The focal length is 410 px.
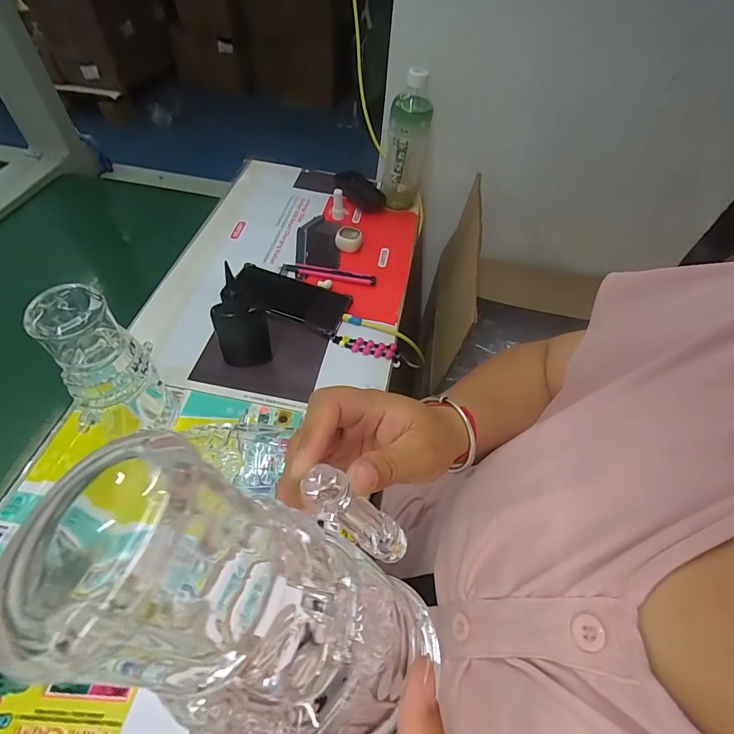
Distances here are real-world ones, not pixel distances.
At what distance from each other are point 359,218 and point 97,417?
0.504 m

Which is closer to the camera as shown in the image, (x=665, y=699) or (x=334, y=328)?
(x=665, y=699)

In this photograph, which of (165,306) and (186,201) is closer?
(165,306)

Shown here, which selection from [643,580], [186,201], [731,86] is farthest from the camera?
[186,201]

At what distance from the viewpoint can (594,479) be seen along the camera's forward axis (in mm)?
220

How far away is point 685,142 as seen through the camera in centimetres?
65.7

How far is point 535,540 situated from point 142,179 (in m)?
0.938

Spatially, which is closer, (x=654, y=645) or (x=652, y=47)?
(x=654, y=645)

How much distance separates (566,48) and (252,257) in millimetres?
487

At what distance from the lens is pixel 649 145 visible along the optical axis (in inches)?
26.39

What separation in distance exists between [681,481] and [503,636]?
120 millimetres

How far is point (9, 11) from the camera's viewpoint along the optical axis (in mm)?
593

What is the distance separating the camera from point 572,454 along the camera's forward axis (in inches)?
9.50

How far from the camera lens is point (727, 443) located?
187 mm

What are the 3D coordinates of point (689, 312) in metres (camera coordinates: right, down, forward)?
(0.183, -0.031, 0.230)

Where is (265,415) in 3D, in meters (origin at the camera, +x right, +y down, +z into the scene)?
(-0.116, 0.055, 0.460)

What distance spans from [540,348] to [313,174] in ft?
1.861

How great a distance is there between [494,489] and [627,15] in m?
0.504

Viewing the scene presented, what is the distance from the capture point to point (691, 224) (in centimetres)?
80.7

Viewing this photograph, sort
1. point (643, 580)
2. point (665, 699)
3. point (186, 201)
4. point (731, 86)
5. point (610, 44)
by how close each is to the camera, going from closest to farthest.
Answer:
1. point (665, 699)
2. point (643, 580)
3. point (610, 44)
4. point (731, 86)
5. point (186, 201)

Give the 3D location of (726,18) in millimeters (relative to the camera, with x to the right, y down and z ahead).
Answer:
(472, -458, 532)

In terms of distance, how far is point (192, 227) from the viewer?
827 mm

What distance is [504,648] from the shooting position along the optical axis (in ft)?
0.702
